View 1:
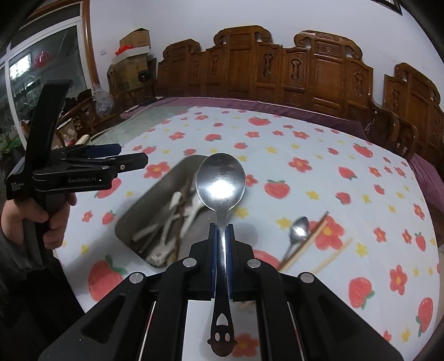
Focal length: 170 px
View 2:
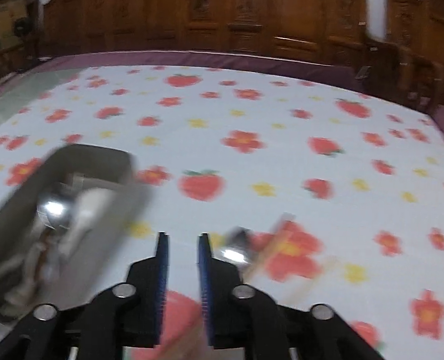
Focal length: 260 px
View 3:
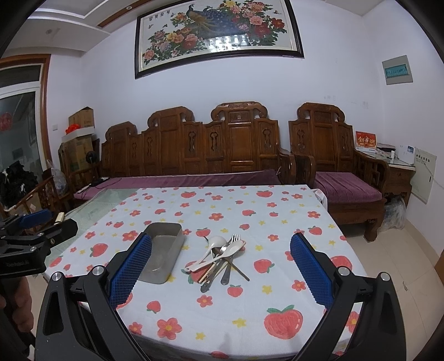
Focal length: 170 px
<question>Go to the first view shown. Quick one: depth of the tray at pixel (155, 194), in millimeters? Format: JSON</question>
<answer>{"value_mm": 275}</answer>
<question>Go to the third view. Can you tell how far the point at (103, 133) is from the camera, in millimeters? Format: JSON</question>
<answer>{"value_mm": 1798}</answer>
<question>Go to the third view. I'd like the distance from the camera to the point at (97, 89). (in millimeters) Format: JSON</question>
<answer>{"value_mm": 1594}</answer>
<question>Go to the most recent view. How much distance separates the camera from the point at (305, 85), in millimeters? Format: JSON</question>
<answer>{"value_mm": 1266}</answer>
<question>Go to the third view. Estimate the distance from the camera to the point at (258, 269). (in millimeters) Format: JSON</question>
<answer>{"value_mm": 392}</answer>
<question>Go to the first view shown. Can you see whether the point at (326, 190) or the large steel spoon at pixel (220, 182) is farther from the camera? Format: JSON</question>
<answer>{"value": "point at (326, 190)"}</answer>
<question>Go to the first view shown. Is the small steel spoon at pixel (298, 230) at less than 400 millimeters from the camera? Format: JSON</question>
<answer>{"value": true}</answer>
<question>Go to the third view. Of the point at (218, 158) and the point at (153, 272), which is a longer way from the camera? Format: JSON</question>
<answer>{"value": "point at (218, 158)"}</answer>
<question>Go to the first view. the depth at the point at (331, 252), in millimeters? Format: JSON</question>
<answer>{"value_mm": 204}</answer>
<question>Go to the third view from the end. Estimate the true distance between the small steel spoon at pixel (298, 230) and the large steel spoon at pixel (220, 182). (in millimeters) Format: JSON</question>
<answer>{"value_mm": 155}</answer>
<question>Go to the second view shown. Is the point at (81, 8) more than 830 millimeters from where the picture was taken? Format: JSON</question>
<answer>{"value": true}</answer>
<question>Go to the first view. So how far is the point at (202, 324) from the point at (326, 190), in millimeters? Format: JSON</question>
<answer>{"value_mm": 318}</answer>
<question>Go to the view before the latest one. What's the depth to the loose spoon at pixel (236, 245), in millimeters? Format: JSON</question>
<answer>{"value_mm": 220}</answer>
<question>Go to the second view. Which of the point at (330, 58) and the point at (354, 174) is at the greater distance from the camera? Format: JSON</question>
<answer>{"value": "point at (330, 58)"}</answer>
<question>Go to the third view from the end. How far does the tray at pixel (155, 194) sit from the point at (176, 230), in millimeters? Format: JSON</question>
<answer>{"value_mm": 71}</answer>
